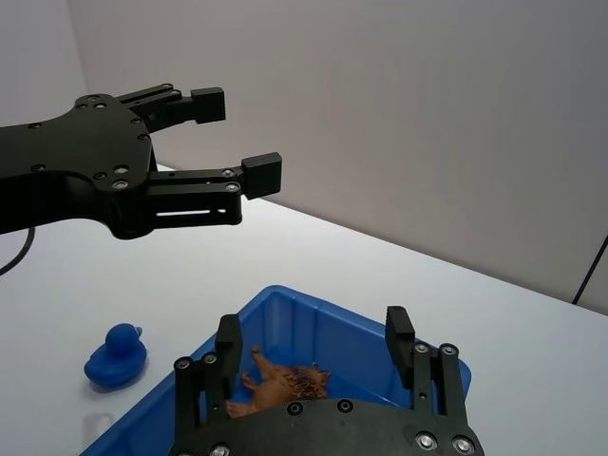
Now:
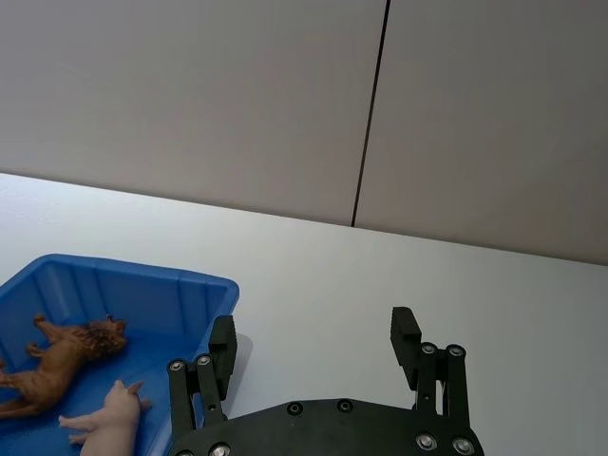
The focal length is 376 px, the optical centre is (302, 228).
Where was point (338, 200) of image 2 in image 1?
[560, 272]
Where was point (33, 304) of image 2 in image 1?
[253, 334]
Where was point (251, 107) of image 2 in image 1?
[472, 155]
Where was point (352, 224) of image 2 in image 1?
[575, 301]
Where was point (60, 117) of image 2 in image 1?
[275, 143]
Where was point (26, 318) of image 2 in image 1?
[246, 346]
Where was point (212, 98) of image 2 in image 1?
[429, 141]
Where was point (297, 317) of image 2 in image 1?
[511, 416]
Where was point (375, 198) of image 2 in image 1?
out of view
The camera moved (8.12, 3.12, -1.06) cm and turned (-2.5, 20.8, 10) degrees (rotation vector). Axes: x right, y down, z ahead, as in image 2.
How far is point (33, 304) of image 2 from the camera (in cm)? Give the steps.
Match in image 1: (253, 334)
Lens distortion: small
Without the rotation = (253, 334) rotated by (2.5, -20.8, -10) degrees = (124, 348)
Disparity in x = 124 - 33 = 91 px
Pixels from centre = 124 - 302 = -178 px
Depth = (focal length × move right - pixels from centre × move ahead) / disparity = (376 × 8.12 - (-178) × (-1.06)) / 91 = (3053.12 - 188.68) / 91 = 2864.44 / 91 = 31.5 cm
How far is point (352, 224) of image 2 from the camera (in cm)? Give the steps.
Match in image 1: (575, 301)
Lens distortion: small
Without the rotation = (575, 301) rotated by (2.5, -20.8, -10) degrees = (409, 244)
Disparity in x = 409 - 352 = 57 px
Pixels from centre = 409 - 302 = 107 px
Depth = (focal length × move right - pixels from centre × move ahead) / disparity = (376 × 8.12 - 107 × (-1.06)) / 57 = (3053.12 - (-113.42)) / 57 = 3166.54 / 57 = 55.6 cm
